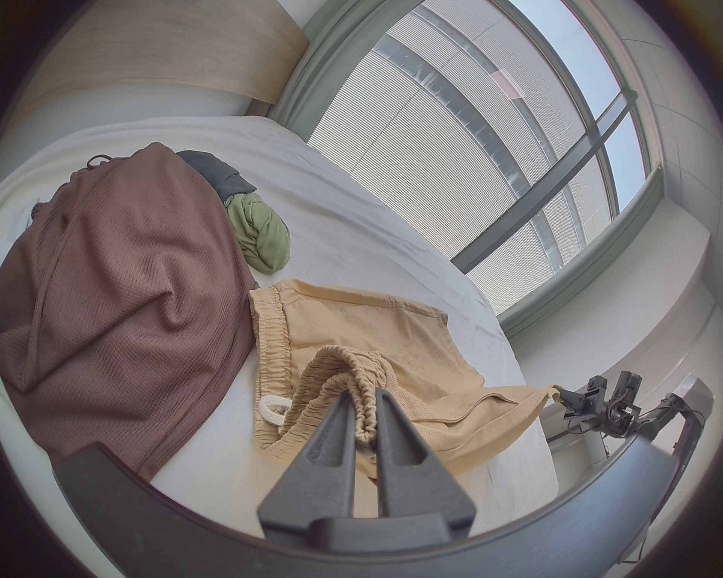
[request] Tell me which of the surface at (238, 235) and the surface at (409, 268) is more distant from the lens.
[reply] The surface at (409, 268) lies farther out.
[request] What is the distance between the camera and the surface at (460, 249)? Give it in cm.
[reply] It's about 139.9 cm away.
[request] Please compute the straight-line distance between the surface at (460, 249) and the surface at (409, 268). Give it in cm.
[reply] It comes to 104.8 cm.
[request] How far from the camera would you say the surface at (375, 233) is? Give it in cm.
[reply] Depth: 57.8 cm.
[request] Camera-to-surface at (472, 373) range? Give it in cm.
[reply] Its depth is about 40.4 cm.
[request] Could you estimate how far the surface at (437, 272) is from the camera? Give it in cm.
[reply] It's about 81.5 cm away.
[request] What depth would a depth sensor at the camera report for the surface at (324, 244)? Give it in cm.
[reply] It's 37.5 cm away.
[request] How far is the surface at (238, 235) from the surface at (324, 244)? Give it in cm.
[reply] The distance is about 17.8 cm.
